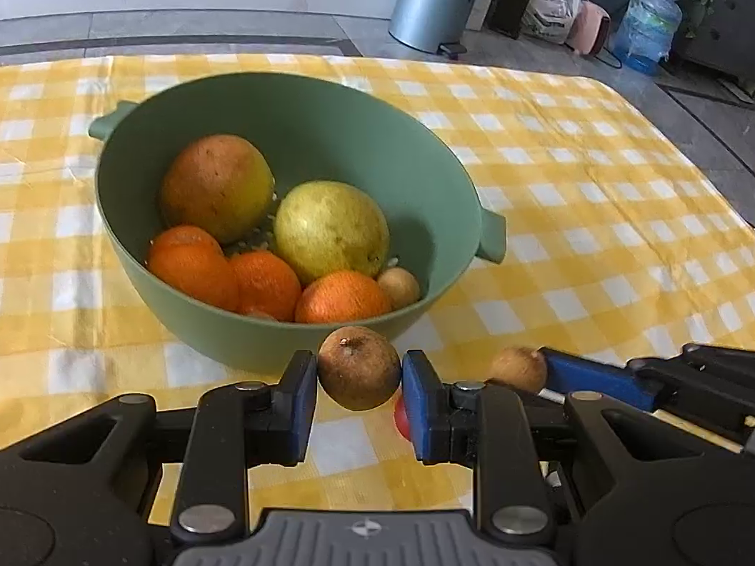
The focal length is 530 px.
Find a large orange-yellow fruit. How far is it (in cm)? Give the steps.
Location: (218, 187)
Endpoints: (169, 167), (270, 205)
Size in the image = sqrt((270 - 169)^2 + (205 - 167)^2) = 108 px
Real size ≈ 6.2 cm
Distance = focal length * real size / size in the image = 530 * 6.2 / 108 = 30.4 cm
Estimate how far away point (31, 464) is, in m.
0.063
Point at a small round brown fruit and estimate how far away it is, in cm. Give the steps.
Location: (361, 374)
Endpoints: (358, 326), (358, 410)
Size in the image = 410 - 326 = 84 px
Real size ≈ 2.4 cm
Distance = focal length * real size / size in the image = 530 * 2.4 / 84 = 15.1 cm
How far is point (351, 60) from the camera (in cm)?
55.1
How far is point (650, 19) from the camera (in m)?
2.074
